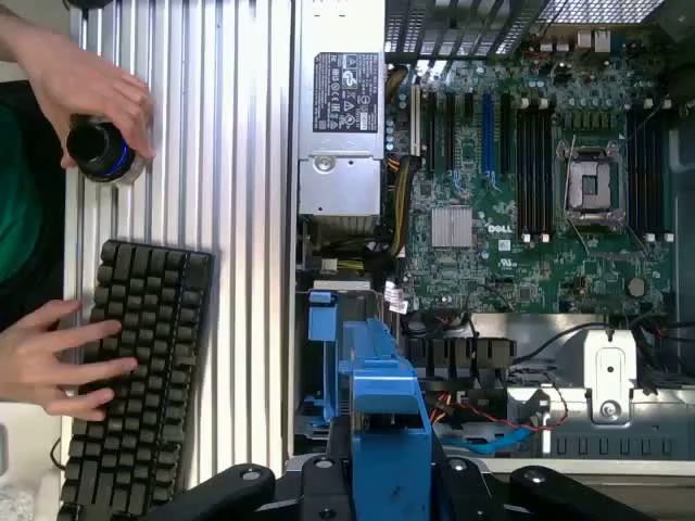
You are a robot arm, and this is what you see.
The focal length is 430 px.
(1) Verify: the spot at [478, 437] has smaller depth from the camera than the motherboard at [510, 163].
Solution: yes
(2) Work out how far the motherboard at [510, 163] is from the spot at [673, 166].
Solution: 17.7 centimeters
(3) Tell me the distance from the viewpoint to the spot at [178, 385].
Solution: 45.6 centimeters
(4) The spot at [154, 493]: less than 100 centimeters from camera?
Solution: yes
